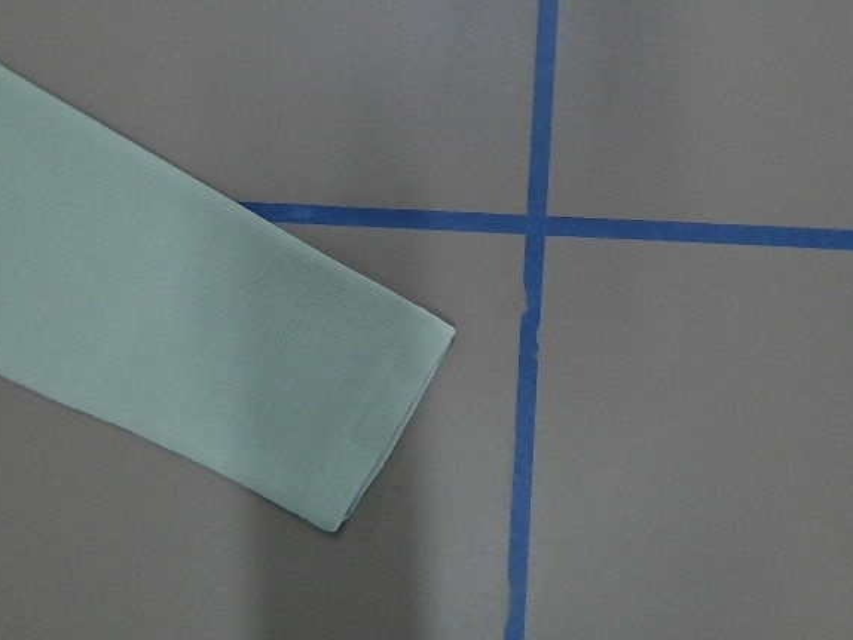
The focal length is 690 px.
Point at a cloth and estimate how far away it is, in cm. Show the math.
Pixel: (133, 297)
Edge pixels: (83, 411), (212, 191)
Size in pixels = sqrt((212 - 83)^2 + (411 - 191)^2) = 255 px
True size ≈ 13.6 cm
Distance = focal length * true size / size in pixels = 690 * 13.6 / 255 = 36.8 cm
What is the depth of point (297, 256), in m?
0.360
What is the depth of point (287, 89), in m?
0.361
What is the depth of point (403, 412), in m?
0.354
